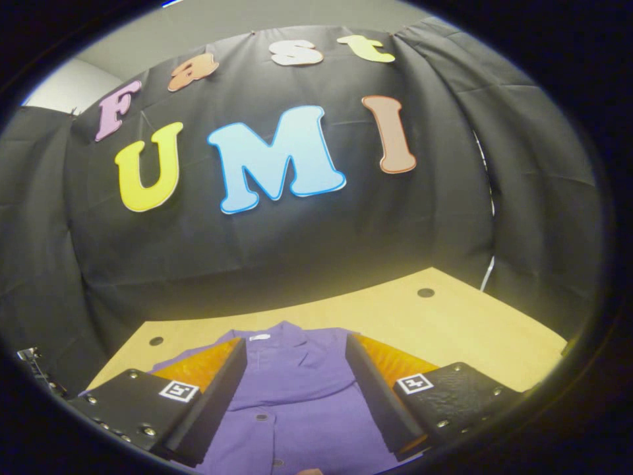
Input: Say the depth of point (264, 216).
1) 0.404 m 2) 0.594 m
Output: 2
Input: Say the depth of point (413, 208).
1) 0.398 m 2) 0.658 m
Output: 2
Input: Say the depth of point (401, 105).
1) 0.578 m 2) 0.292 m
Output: 1
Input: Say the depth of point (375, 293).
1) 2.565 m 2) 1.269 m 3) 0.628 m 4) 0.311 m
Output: 3
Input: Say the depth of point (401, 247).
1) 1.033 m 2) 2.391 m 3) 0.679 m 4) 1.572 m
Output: 3
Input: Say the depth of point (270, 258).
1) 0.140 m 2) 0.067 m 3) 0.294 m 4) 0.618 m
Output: 4
